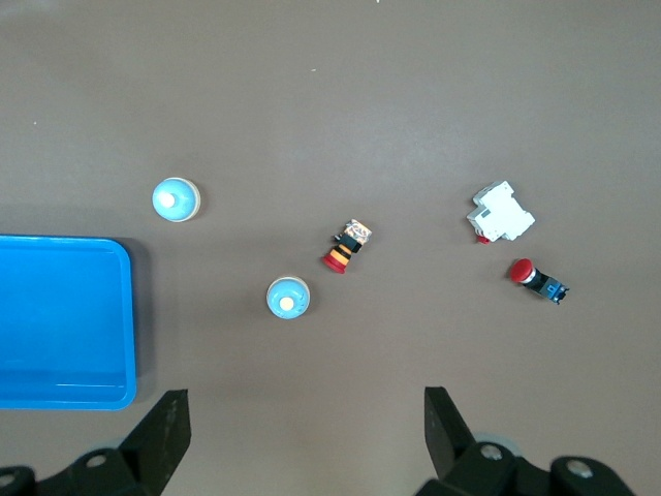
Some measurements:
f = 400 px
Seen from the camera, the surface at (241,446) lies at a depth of 647 millimetres.
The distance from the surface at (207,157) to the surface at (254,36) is 180 millimetres.
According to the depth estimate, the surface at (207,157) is 577 millimetres from the camera.
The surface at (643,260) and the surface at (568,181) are 174 millimetres apart.
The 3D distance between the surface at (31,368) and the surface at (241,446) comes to 351 millimetres.
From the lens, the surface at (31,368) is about 619 millimetres away.
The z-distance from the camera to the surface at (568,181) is 584 millimetres.
